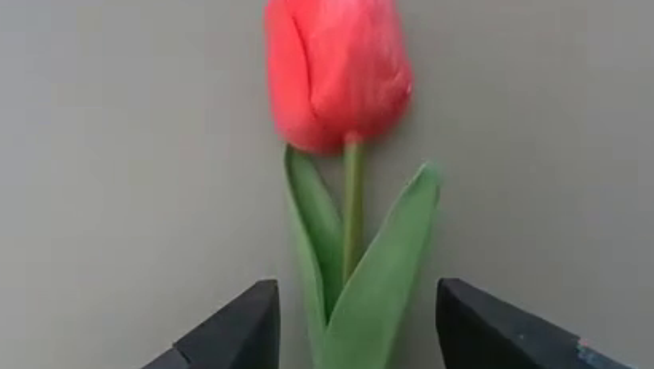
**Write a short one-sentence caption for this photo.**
An artificial-looking red tulip with green leaves lies on a plain grey surface near two dark gripper fingers.

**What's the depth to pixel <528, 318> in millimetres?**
The range from the camera to pixel <528, 318> is 84 millimeters.

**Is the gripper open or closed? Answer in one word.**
Open

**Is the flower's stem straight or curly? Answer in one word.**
Straight

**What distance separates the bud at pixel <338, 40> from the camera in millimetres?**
From the look of it, the bud at pixel <338, 40> is 111 millimeters from the camera.

